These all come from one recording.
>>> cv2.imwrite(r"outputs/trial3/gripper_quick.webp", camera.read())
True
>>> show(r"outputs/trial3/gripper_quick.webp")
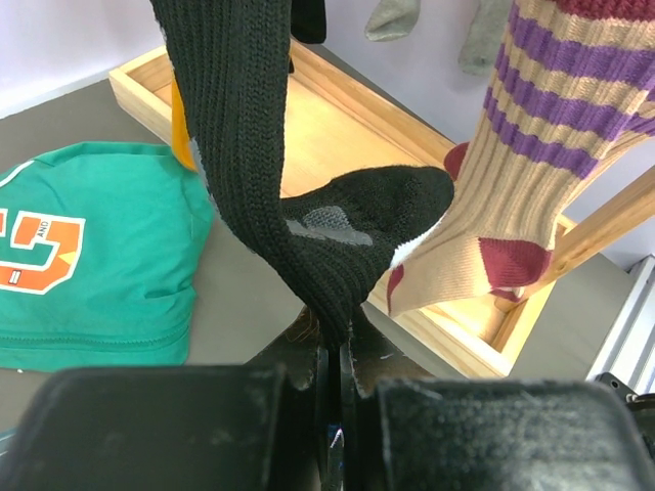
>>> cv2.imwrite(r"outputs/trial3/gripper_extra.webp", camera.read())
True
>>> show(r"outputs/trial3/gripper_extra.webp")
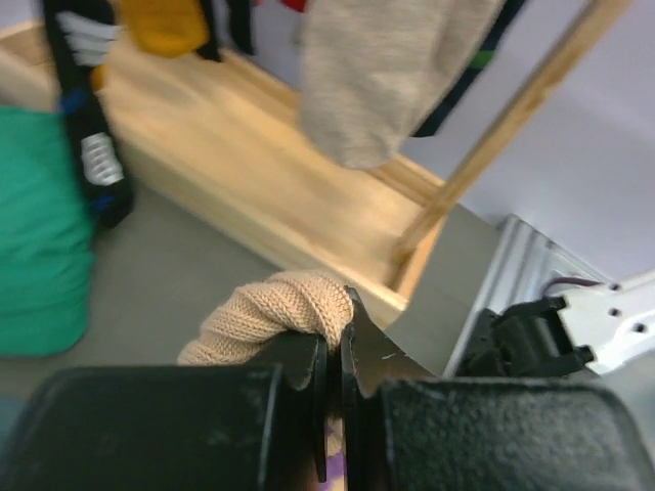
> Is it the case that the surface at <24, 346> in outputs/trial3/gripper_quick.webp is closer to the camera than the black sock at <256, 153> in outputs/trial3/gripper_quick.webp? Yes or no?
no
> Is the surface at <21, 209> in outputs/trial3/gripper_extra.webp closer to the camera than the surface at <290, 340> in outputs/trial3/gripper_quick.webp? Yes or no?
no
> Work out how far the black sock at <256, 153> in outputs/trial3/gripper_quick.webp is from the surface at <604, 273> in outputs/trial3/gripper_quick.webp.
58.8 cm
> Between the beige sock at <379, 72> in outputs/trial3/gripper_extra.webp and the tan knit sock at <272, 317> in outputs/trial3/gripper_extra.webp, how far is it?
22.5 cm
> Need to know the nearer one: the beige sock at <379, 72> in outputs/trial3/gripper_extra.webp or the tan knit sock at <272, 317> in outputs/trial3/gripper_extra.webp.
the tan knit sock
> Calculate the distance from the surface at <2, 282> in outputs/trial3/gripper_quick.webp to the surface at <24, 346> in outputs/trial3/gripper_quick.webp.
5.6 cm
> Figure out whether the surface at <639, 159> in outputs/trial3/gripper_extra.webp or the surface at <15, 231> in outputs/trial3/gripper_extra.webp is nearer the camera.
the surface at <15, 231> in outputs/trial3/gripper_extra.webp
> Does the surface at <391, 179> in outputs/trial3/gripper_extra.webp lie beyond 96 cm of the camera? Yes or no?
no
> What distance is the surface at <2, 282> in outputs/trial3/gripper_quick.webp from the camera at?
32.5 cm
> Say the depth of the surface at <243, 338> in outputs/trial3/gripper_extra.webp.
9.9 cm
